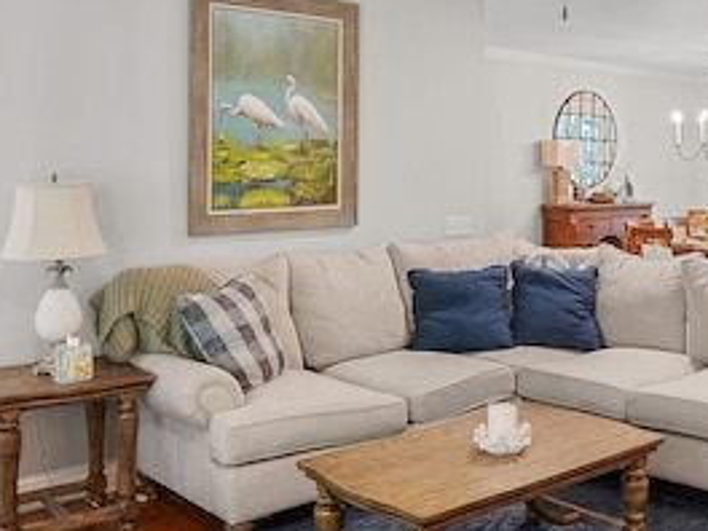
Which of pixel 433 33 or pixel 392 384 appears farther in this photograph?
pixel 433 33

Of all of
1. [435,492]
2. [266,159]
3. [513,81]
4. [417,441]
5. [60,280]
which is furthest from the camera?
[513,81]

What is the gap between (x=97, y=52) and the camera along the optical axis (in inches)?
168

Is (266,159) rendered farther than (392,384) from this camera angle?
Yes

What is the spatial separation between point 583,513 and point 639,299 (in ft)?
4.92

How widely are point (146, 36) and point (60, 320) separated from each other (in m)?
1.35

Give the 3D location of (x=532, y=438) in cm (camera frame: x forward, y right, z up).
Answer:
(326, 63, -60)

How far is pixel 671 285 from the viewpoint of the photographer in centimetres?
454

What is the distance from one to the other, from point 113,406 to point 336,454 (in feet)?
4.79

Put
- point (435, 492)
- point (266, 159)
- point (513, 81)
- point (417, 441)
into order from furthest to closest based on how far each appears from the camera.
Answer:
point (513, 81) > point (266, 159) > point (417, 441) > point (435, 492)

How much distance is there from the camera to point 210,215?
4.65 meters

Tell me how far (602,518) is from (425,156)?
2.63 meters

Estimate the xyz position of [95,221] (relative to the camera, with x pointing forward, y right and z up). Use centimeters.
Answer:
(404, -101, 18)

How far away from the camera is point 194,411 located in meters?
3.66

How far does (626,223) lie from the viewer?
29.5 feet

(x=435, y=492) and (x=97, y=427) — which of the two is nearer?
(x=435, y=492)

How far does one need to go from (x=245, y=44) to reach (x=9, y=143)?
1166 mm

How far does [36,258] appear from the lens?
3.76 metres

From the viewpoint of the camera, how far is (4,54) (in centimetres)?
406

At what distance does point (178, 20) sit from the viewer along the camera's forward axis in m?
4.46

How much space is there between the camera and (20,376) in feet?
12.8

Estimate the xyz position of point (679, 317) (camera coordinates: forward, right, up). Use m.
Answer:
(4.49, 1.62, -0.26)

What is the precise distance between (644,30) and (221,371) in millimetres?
4953
